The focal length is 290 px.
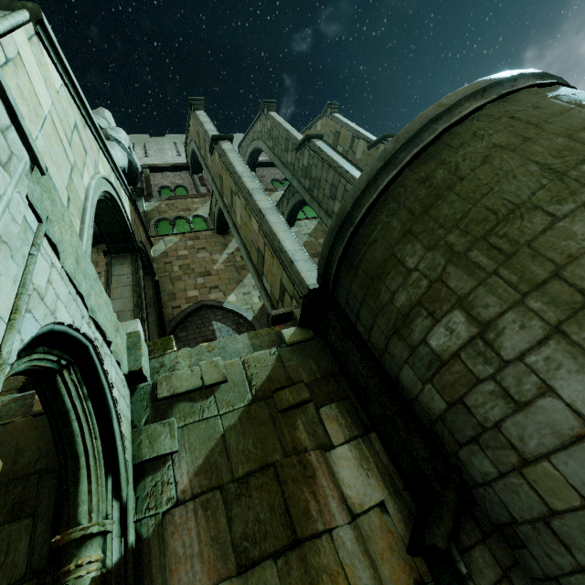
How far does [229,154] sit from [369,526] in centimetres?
1156

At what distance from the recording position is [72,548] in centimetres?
287

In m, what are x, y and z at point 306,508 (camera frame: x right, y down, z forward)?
(0.18, 2.81, 3.80)

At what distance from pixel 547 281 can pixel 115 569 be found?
5.19 m

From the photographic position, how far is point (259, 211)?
856 cm

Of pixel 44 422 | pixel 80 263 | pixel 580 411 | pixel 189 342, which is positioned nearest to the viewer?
pixel 580 411

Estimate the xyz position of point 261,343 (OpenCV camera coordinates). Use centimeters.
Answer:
(-60, 100, 574)

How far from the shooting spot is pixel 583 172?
2.98m

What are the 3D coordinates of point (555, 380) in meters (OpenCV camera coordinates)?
(2.36, 0.79, 2.62)

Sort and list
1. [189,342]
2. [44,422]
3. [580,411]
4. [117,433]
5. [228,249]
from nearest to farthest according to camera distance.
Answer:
1. [580,411]
2. [117,433]
3. [44,422]
4. [189,342]
5. [228,249]

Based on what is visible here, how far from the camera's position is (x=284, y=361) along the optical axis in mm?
5316

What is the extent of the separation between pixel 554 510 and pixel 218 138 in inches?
537

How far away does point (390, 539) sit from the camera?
367 centimetres

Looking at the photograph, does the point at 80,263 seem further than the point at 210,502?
No

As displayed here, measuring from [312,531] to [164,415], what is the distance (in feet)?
8.41

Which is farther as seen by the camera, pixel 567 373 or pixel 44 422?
pixel 44 422

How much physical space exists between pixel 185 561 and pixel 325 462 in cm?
202

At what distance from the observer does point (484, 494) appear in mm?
3311

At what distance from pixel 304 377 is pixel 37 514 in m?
3.81

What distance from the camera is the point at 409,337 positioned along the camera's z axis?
3.94 metres

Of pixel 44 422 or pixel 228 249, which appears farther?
pixel 228 249

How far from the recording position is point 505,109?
151 inches

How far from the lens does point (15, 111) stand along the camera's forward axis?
238 centimetres
